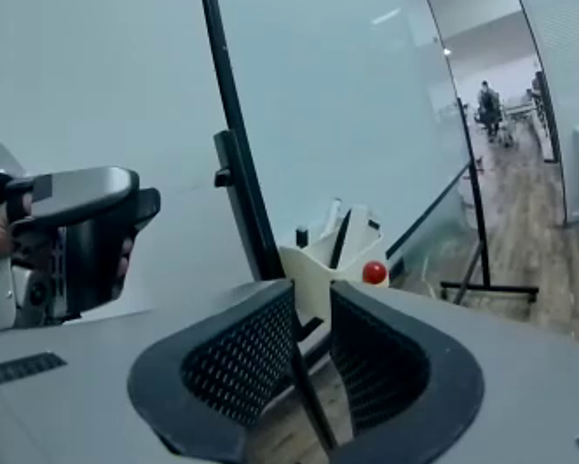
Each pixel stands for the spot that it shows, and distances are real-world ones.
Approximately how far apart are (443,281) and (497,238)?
0.663 metres

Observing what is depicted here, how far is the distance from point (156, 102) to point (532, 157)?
3.912 m

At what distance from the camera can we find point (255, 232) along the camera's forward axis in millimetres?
349

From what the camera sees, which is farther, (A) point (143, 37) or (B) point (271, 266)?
(A) point (143, 37)

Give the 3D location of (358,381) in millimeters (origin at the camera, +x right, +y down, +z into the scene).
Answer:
(24, 58, 98)

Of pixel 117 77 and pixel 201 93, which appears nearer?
pixel 117 77

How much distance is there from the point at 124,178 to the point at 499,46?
278.4 centimetres

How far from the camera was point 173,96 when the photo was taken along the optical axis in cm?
88.9

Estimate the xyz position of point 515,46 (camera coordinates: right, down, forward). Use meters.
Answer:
(1.949, -1.455, 1.375)

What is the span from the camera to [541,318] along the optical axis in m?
1.003

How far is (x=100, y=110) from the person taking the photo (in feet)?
2.483

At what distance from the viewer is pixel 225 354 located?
8.3cm

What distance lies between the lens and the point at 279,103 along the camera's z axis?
34.8cm

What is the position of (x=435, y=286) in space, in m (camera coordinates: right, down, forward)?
(0.925, 0.400, 1.616)

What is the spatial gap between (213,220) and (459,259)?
1.699 metres

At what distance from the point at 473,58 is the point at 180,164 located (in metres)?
2.599

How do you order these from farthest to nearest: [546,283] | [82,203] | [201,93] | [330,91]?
[546,283]
[201,93]
[330,91]
[82,203]

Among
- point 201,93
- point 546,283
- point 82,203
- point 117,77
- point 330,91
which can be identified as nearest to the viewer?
point 82,203

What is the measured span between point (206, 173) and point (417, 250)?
1.618 m

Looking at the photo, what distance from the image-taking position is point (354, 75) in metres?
0.456

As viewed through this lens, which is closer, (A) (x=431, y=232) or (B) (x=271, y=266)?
(B) (x=271, y=266)

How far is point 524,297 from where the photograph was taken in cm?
117.5

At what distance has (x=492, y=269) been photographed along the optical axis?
1.498 m
